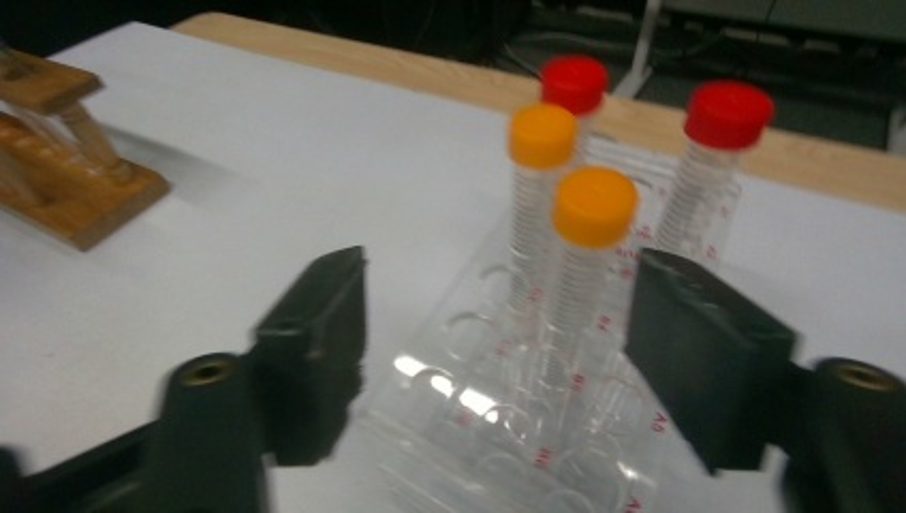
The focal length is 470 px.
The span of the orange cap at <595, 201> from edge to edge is two centimetres.
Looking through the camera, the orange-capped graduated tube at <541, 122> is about fourteen centimetres away.
